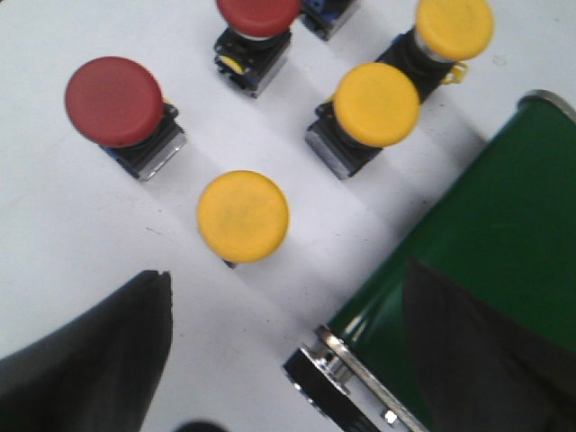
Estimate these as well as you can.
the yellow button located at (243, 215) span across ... 3.7 centimeters
